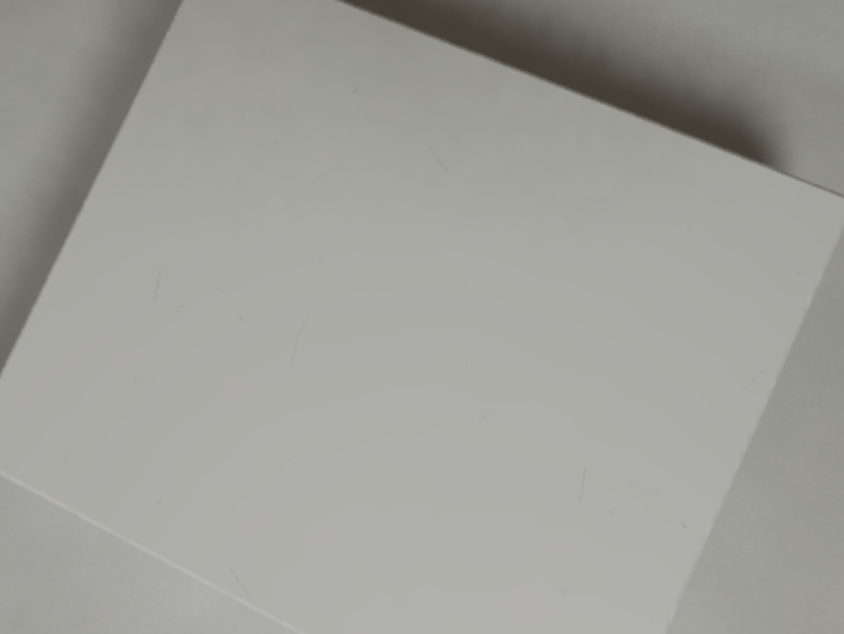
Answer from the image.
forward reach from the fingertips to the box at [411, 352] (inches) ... 4.4
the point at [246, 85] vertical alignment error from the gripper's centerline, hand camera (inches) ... 1.7 up
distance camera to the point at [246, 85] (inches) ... 8.7
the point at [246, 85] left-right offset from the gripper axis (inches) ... 0.9 left
